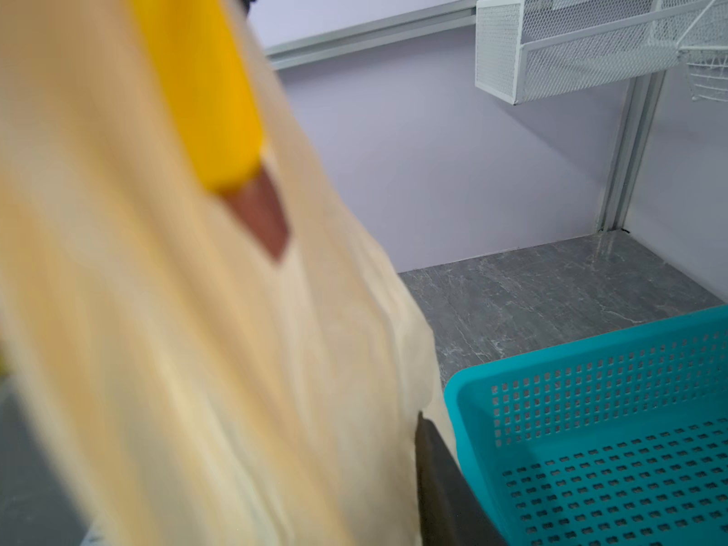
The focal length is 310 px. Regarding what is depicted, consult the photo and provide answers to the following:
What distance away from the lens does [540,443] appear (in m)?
0.330

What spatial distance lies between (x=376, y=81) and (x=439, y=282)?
0.341m

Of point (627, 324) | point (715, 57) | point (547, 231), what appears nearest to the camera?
point (715, 57)

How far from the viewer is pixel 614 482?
298 mm

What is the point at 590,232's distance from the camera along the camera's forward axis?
0.625 m

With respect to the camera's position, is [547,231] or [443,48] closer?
[443,48]

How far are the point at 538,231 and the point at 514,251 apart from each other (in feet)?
0.251

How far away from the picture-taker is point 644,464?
0.299 m

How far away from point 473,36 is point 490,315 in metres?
0.405

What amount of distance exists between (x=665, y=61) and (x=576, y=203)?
0.930ft

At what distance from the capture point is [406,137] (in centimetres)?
52.2

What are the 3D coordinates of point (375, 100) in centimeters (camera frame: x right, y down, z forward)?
(1.9, -26.5, 49.2)

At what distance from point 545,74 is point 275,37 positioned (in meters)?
0.365

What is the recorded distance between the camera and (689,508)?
269 millimetres

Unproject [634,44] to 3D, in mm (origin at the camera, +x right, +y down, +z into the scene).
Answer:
(304, -241, 328)

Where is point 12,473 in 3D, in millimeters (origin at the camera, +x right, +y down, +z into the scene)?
(-495, 265, 456)

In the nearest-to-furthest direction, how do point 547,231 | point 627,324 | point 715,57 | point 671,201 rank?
point 715,57, point 627,324, point 671,201, point 547,231

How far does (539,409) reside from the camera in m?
0.314

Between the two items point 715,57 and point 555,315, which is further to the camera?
point 555,315

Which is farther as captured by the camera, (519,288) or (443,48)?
(519,288)

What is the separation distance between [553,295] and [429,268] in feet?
0.718

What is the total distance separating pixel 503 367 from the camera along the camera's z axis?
0.971 ft

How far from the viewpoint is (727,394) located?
12.58 inches
